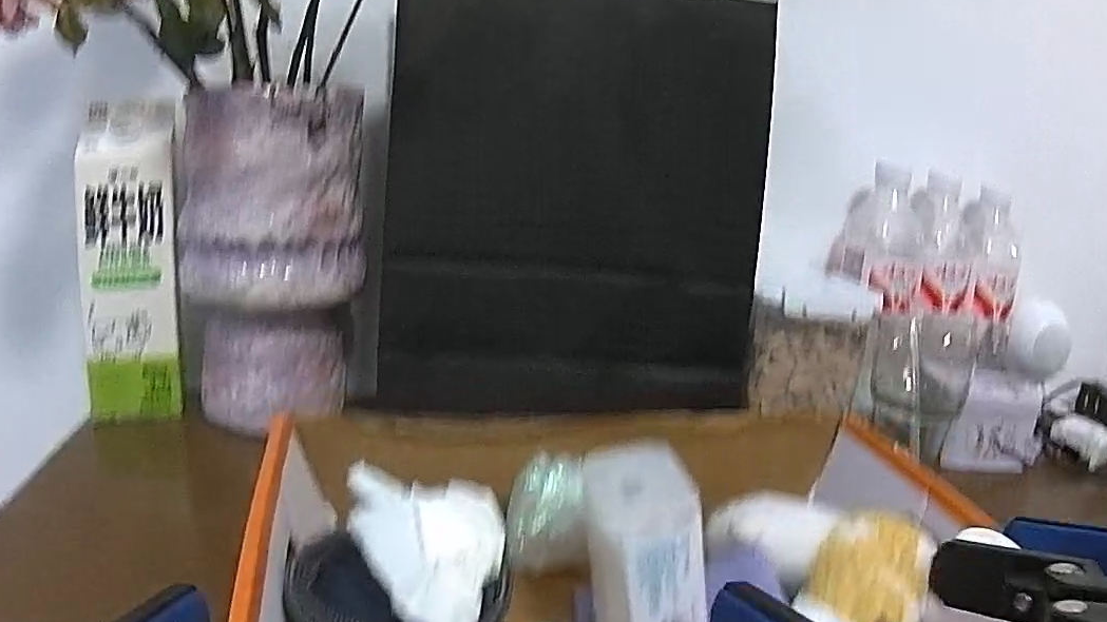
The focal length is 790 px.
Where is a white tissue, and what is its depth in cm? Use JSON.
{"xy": [430, 544], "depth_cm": 27.9}
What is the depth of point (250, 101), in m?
0.458
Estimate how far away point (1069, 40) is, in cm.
54.5
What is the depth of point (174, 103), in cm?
52.1
